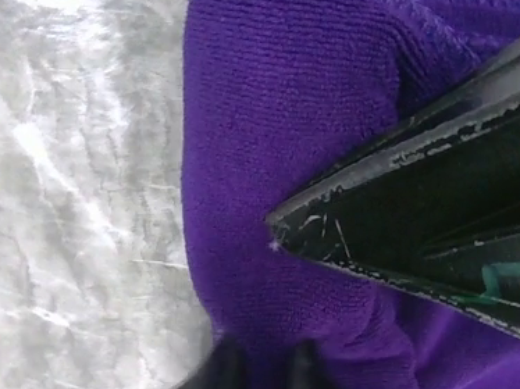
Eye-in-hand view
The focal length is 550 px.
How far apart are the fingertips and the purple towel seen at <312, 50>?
3.0 inches
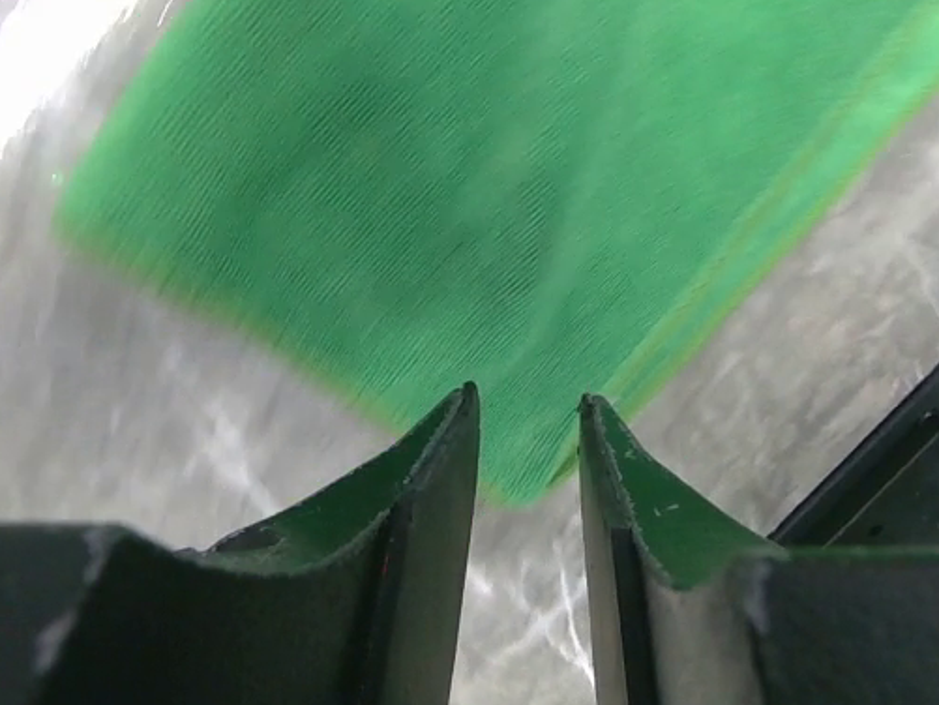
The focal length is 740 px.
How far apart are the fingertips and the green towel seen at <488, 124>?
2.7 inches
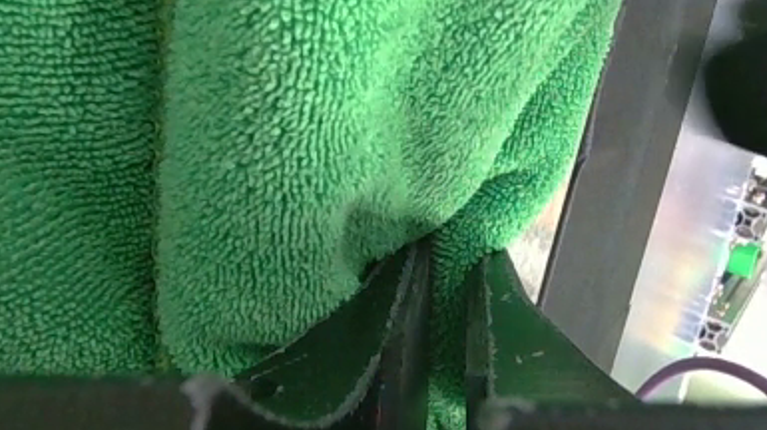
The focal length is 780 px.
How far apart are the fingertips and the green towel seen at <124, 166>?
2.5 inches
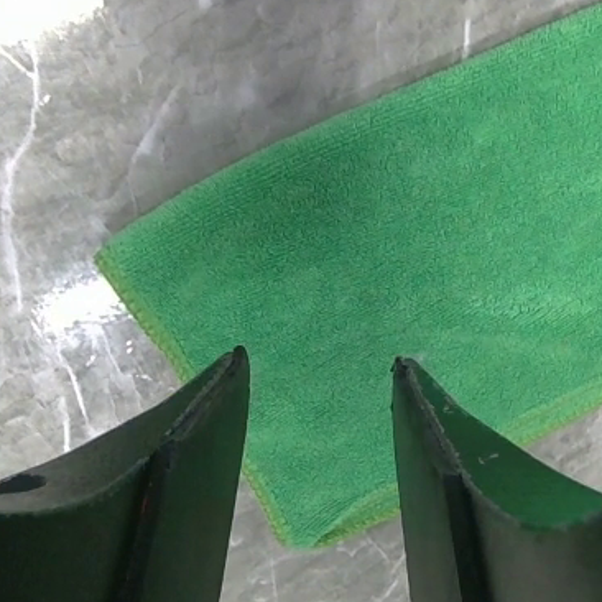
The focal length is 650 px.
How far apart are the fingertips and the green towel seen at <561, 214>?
4.7 inches
